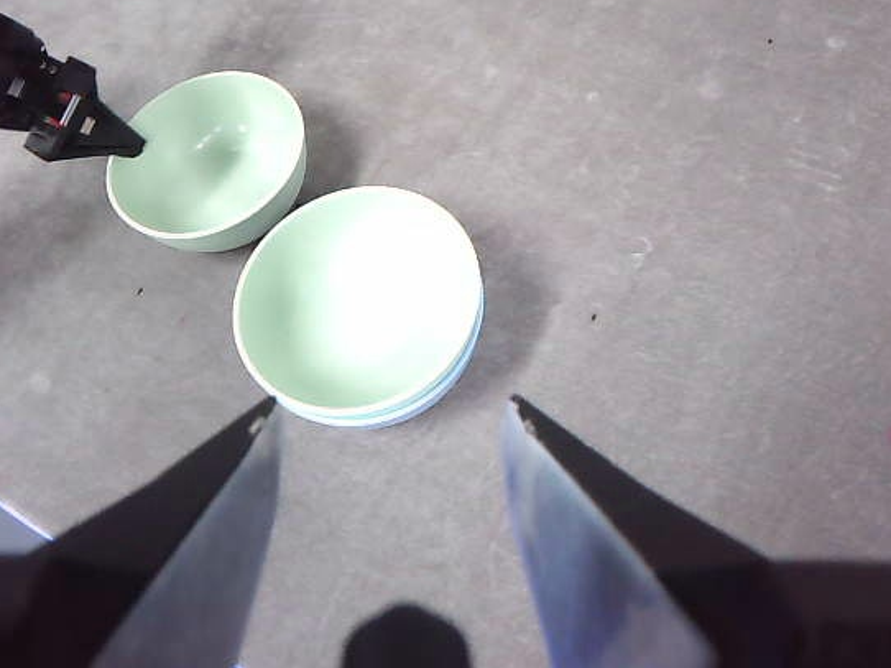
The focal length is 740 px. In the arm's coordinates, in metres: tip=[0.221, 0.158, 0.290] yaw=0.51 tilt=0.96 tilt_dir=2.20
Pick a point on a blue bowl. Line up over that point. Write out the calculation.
Blue bowl: at (466, 356)
Going straight down, the gripper lands at: (481, 637)
Gap right in the image ≈ 0.002 m
Gap up in the image ≈ 0.123 m
Image right, in the arm's axes = (cos(yaw), sin(yaw)) = (cos(0.51), sin(0.51)) = (0.873, 0.488)
Image up, in the arm's axes = (-sin(yaw), cos(yaw)) = (-0.488, 0.873)
Move = gap right · image right + gap up · image up = 0.002 · (0.873, 0.488) + 0.123 · (-0.488, 0.873) = (-0.058, 0.108) m
Goal = tip + move = (0.221, 0.158) + (-0.058, 0.108) = (0.163, 0.266) m
Length of the move = √((-0.058)² + 0.108²) = 0.123 m
Lined up before moving (within 0.02 m)? 0.123 ≥ 0.02, so no
